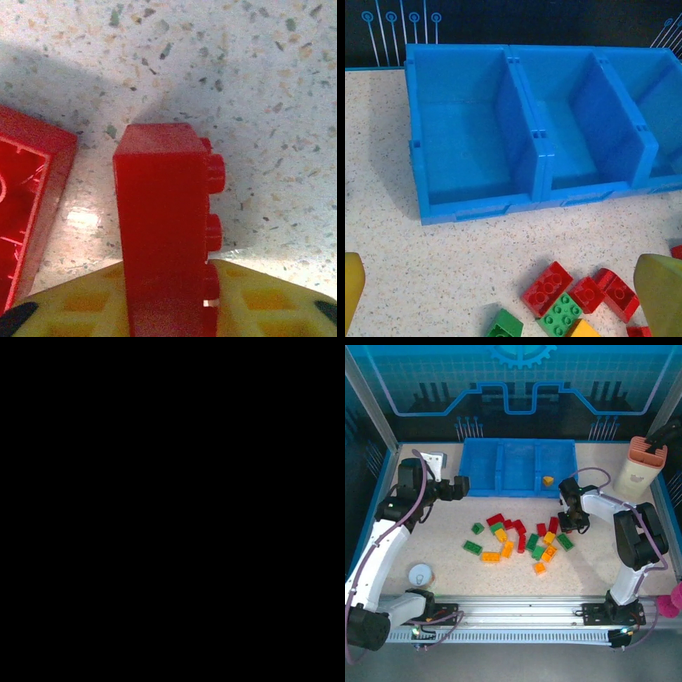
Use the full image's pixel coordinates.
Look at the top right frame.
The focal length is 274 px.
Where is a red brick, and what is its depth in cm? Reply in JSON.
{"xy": [549, 288], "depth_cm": 33.9}
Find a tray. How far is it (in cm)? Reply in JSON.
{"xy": [539, 151], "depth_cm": 32.6}
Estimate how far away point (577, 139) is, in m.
0.489
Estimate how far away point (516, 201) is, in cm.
35.0
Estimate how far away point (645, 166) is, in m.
0.377
